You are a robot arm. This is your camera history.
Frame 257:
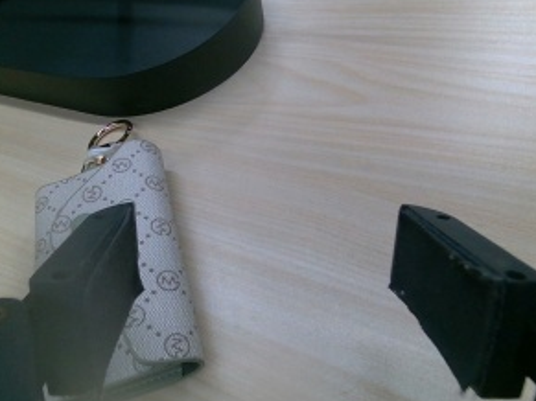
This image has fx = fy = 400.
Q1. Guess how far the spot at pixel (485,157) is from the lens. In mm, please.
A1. Looks like 184 millimeters.

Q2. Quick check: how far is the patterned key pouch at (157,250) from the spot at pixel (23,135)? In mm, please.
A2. roughly 155 millimeters

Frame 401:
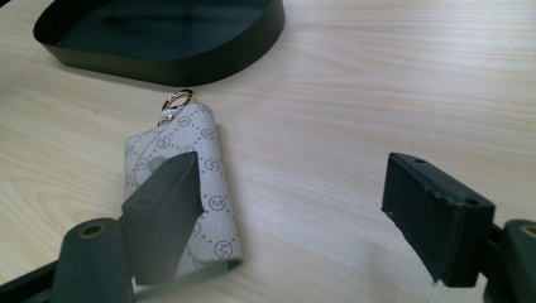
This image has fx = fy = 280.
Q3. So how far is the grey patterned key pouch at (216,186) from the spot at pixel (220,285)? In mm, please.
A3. About 52 millimeters apart.

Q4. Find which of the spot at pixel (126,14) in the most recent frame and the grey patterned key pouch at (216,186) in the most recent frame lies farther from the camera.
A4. The spot at pixel (126,14) in the most recent frame, I'd say.

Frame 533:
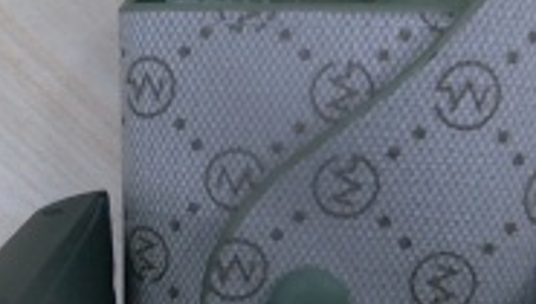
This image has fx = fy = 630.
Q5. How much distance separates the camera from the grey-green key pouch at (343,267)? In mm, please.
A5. It's 82 millimeters away.

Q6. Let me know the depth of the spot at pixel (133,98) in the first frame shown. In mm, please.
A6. I'd estimate 220 millimeters.

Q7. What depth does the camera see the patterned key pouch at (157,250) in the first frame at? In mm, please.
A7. About 150 millimeters.

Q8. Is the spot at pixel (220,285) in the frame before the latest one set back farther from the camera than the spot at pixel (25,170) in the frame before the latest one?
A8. No

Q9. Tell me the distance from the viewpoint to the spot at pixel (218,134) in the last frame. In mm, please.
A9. I'd estimate 87 millimeters.

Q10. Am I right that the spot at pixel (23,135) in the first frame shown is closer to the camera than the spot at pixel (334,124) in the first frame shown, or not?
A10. No

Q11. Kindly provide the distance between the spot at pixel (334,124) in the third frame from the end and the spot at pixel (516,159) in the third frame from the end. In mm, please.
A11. roughly 80 millimeters

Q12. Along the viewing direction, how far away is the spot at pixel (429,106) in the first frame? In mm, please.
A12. Approximately 205 millimeters.

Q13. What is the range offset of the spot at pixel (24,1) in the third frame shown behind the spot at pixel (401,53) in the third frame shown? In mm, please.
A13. Something like 30 millimeters.

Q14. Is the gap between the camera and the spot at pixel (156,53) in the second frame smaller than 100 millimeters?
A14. No

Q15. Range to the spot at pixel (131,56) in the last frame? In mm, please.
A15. Looks like 91 millimeters.

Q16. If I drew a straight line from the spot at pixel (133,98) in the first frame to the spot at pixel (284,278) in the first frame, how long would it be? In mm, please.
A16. approx 134 millimeters

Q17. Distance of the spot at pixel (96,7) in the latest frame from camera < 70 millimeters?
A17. No

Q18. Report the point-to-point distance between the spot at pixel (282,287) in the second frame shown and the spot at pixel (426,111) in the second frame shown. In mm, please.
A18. Estimated: 134 millimeters.

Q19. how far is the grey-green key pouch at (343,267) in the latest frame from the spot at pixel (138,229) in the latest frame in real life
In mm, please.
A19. Looks like 31 millimeters.

